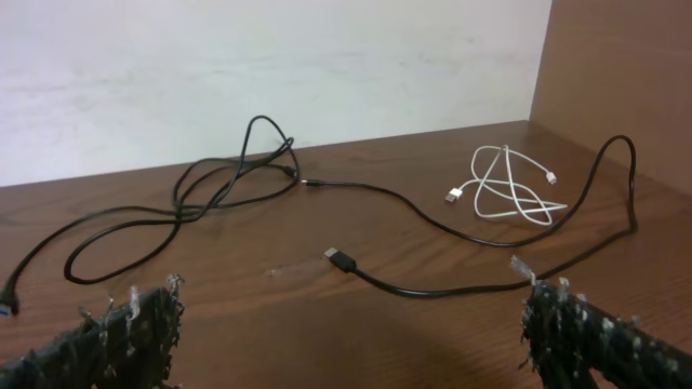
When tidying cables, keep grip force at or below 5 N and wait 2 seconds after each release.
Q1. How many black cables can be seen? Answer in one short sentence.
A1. There are two black cables.

Q2. distance camera pixel (428, 229)
Tell me briefly.
A2. 408 millimetres.

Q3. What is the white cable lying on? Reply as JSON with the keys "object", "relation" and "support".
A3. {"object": "white cable", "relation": "on", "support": "brown surface"}

Q4. Quick one: pixel (586, 374) or pixel (532, 164), which is farther out from the camera? Tell me briefly.
A4. Pixel (532, 164) is deeper.

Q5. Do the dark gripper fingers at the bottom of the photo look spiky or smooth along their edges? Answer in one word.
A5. Spiky

Q6. Find the distance between the wooden side panel at pixel (626, 65) and the camera. Tell me briefly.
A6. Estimated at 505 millimetres.

Q7. I want the one farther from the camera, pixel (261, 237) or pixel (65, 148). Tell me briefly.
A7. That's pixel (65, 148).

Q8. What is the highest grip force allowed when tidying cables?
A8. 5 N

